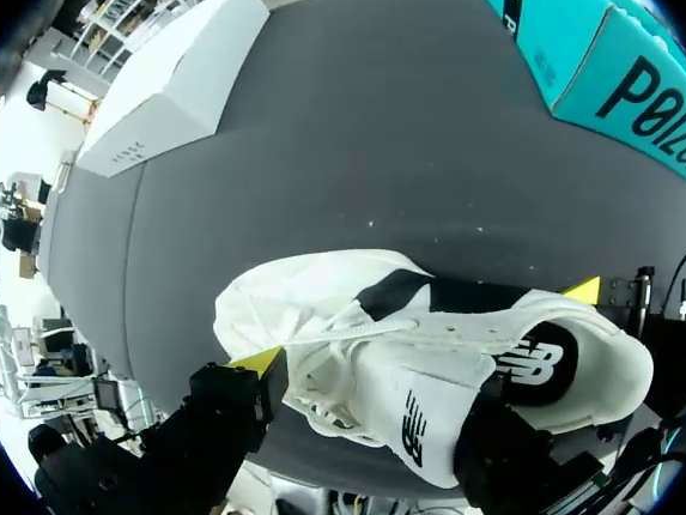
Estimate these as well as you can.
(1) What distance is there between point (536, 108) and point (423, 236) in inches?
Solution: 7.5 in
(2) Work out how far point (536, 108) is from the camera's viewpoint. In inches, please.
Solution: 6.4 in
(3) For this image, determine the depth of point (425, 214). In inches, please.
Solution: 7.4 in
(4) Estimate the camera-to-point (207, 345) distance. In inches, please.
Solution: 9.0 in
